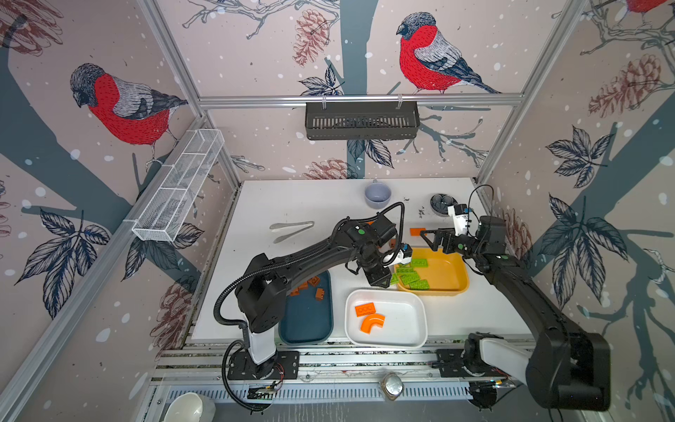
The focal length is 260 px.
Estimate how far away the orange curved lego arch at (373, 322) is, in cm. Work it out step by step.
Physical span ≈ 8.9 cm
Opposite edges: (360, 327), (386, 317)
Apparent span = √((386 - 360)² + (327 - 317)²) = 28 px
Distance = focal length × physical span / apparent span = 260 × 8.9 / 28 = 82.6 cm
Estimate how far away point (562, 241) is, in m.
0.791
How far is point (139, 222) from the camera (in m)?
0.656
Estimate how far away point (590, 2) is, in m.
0.720
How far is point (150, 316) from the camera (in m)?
0.740
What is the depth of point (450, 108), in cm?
102.2
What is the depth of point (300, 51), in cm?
87.1
